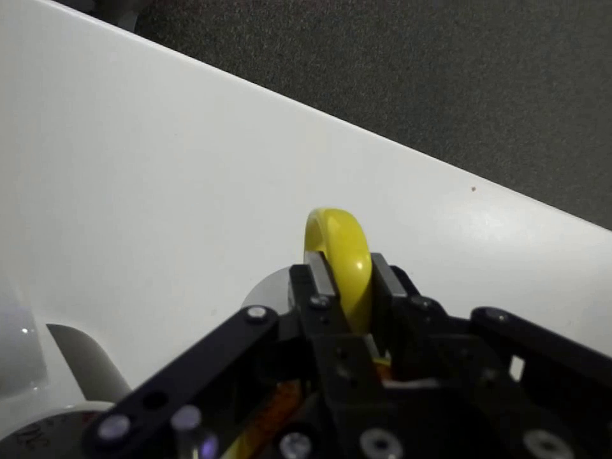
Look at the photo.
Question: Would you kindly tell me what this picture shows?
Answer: It shows a black gripper grasping a shiny yellow curved handle over a white surface, with a dark grey floor beyond.

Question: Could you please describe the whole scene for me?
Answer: A black mechanical gripper reaches in from the bottom of the view and holds a glossy yellow curved piece that looks like a handle, above a white surface. Other objects are partly visible at the lower left, including a rounded one with a pale rim and a dark interior. Beyond the edge of the white surface, a dark grey floor can be seen.

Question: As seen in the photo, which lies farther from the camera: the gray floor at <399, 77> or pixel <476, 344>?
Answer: The gray floor at <399, 77>

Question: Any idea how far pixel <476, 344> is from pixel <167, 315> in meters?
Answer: 0.213 metres

